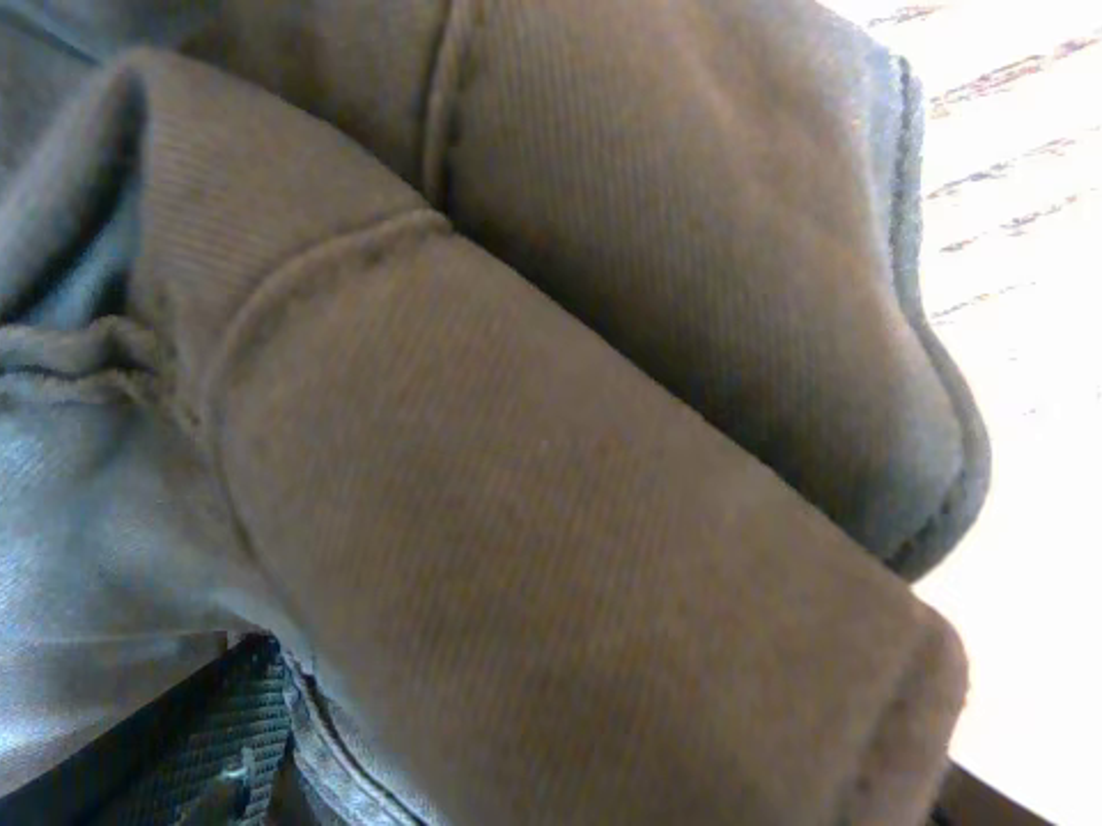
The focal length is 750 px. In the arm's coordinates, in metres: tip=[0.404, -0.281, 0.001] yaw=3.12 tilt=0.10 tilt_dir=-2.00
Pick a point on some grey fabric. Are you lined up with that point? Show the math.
Grey fabric: pixel (191, 402)
Where the gripper would land: (515, 663)
Error right in the picture ≈ -0.029 m
Error up in the picture ≈ 0.043 m
Picture right, in the arm's axes = (cos(yaw), sin(yaw)) = (cos(3.12), sin(3.12)) = (-1.000, 0.022)
Picture up, in the arm's axes = (-sin(yaw), cos(yaw)) = (-0.022, -1.000)
Move = error right × picture right + error up × picture up = -0.029 × (-1.000, 0.022) + 0.043 × (-0.022, -1.000) = (0.028, -0.044) m
New position = tip + move = (0.404, -0.281) + (0.028, -0.044) = (0.432, -0.325) m
Distance to move = √(0.028² + (-0.044)²) = 0.052 m
Lined up (within 0.02 m)? 0.052 ≥ 0.02, so no
